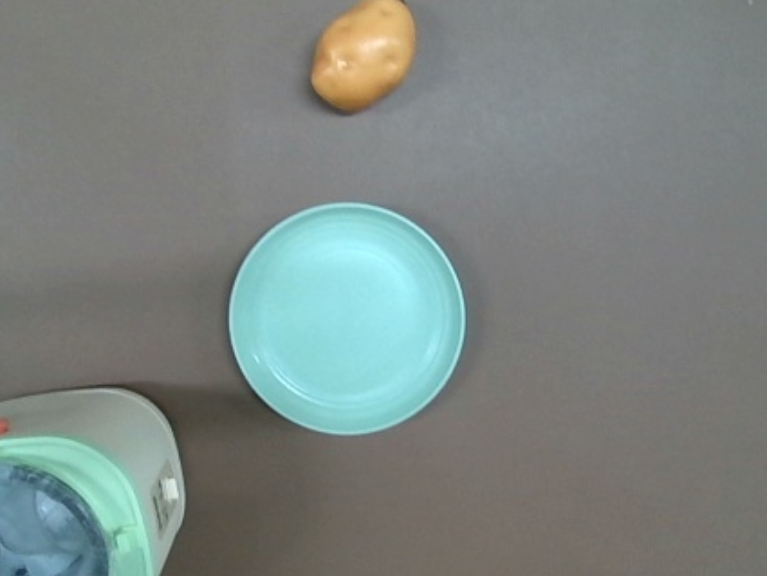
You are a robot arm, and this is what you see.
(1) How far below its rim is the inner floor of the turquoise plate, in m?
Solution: 0.013
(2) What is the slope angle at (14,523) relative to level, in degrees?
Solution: 1
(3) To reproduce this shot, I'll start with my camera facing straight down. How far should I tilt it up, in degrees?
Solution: 9
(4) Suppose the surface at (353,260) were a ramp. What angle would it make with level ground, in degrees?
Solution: 2
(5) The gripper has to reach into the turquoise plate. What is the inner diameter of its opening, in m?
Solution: 0.186
